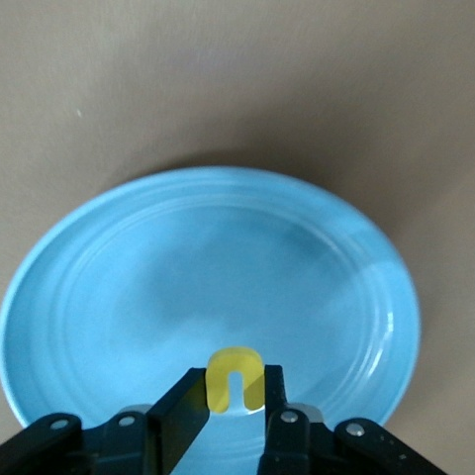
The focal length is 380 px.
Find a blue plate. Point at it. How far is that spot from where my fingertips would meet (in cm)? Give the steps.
Where the fingertips would meet: at (231, 386), depth ≈ 16.4 cm
Blue plate: at (204, 268), depth ≈ 18.1 cm
Forward = object depth - fingertip depth = 18.1 - 16.4 = 1.7 cm
Right of the fingertips ≈ -1.4 cm
Down from the fingertips ≈ -5.0 cm
Distance = √(forward² + right² + down²) = √(1.7² + (-1.4)² + (-5.0)²) = 5.5 cm
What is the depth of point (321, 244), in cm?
17.8
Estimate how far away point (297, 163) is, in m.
0.172
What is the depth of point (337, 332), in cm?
20.0
